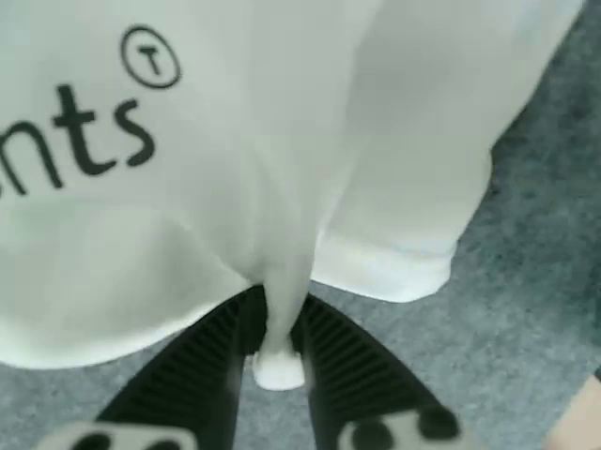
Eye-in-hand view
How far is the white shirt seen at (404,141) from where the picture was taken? 6.2 in
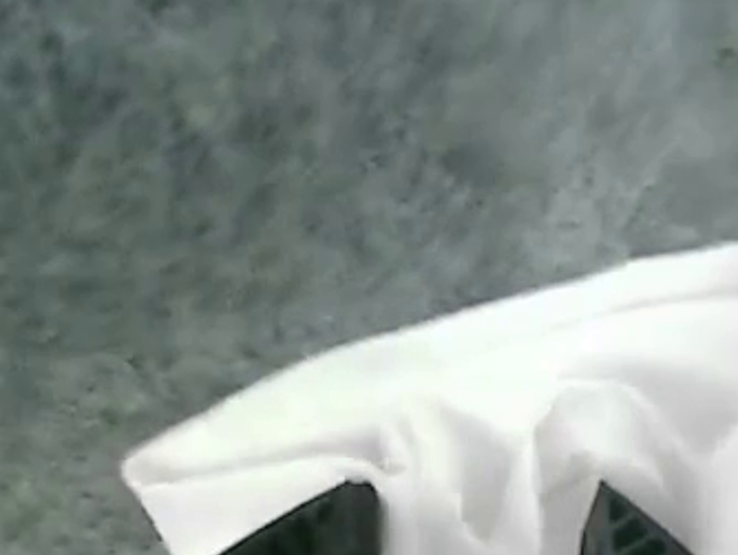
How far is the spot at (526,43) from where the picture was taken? 4.4 in
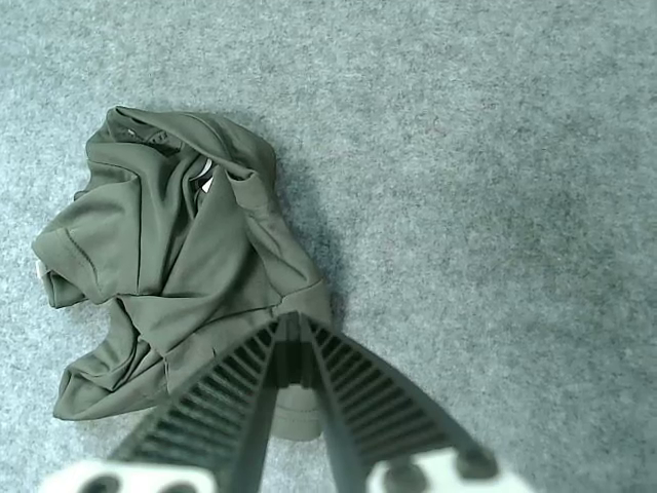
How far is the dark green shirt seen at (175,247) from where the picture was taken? 11.3 in
